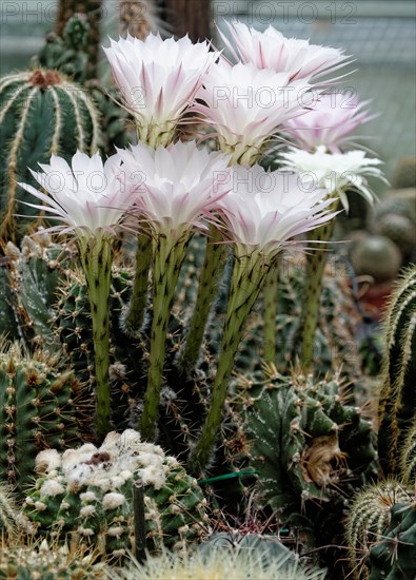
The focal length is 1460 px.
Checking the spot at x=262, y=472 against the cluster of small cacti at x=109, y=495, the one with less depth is the cluster of small cacti at x=109, y=495.
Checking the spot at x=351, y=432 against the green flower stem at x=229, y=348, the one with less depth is the green flower stem at x=229, y=348.
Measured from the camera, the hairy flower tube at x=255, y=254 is ninety-one centimetres away.
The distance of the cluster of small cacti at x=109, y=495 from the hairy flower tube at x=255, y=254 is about seventeen centimetres.
